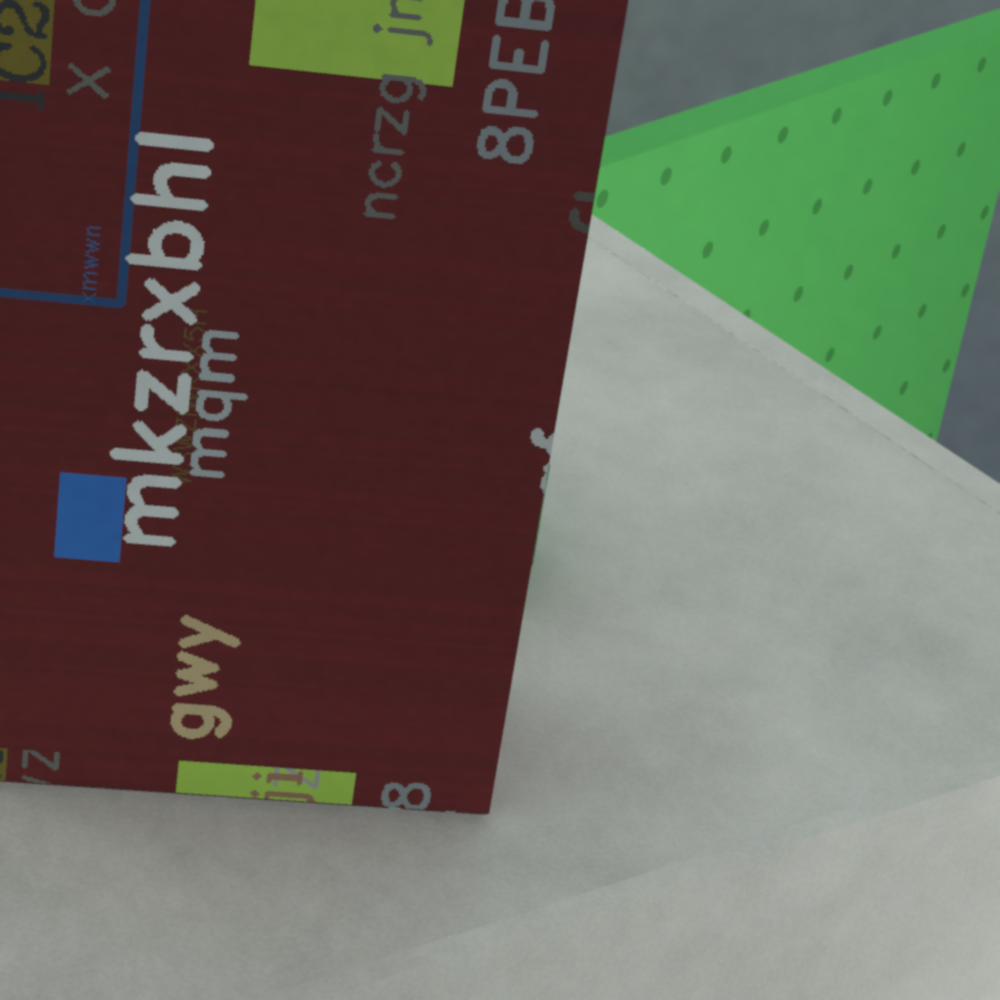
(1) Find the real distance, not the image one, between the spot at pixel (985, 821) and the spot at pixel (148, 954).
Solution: 164 mm.
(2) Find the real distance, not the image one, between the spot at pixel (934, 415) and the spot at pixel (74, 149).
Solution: 1102 mm.
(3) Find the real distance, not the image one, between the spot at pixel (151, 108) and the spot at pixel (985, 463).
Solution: 3004 mm.
